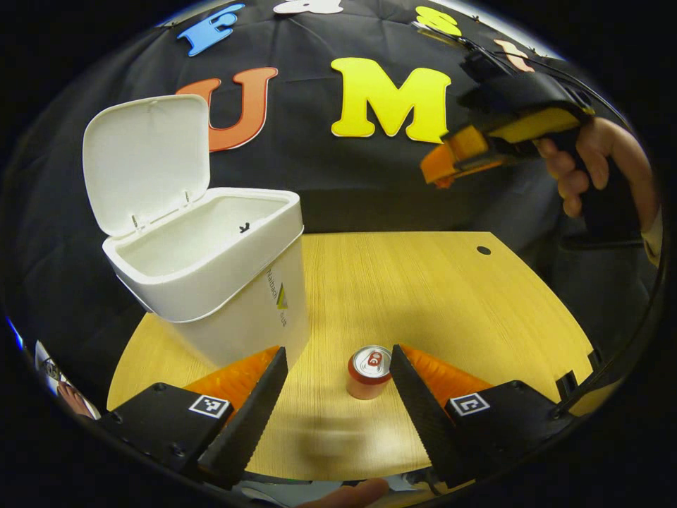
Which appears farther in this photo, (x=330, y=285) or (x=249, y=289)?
(x=330, y=285)

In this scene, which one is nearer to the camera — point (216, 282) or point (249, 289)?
point (216, 282)

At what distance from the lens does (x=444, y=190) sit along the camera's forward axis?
58.5 cm

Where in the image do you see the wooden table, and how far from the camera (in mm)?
(455, 303), 426 mm

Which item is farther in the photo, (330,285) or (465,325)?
(330,285)

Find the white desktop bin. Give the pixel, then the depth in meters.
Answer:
(223, 279), 0.158 meters

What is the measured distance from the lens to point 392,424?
8.89 inches

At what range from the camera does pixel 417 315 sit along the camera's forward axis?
0.407m

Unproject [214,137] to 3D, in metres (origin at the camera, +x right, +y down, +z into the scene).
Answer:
(-0.327, -0.347, 0.454)

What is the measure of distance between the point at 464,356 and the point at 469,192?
0.527 meters

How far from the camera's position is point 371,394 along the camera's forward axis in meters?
0.247

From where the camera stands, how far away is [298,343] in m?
0.324

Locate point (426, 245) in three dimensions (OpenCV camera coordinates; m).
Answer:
(0.263, -0.031, 0.639)

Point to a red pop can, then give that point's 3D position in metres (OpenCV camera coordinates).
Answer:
[369, 371], at (0.034, 0.148, 0.217)

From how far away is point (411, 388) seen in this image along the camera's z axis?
0.316 ft

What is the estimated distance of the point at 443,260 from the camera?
57.2cm

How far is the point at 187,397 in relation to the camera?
60mm

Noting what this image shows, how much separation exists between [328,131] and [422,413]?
60.1cm

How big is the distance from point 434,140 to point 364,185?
255 millimetres

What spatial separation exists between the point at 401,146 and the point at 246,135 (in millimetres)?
405
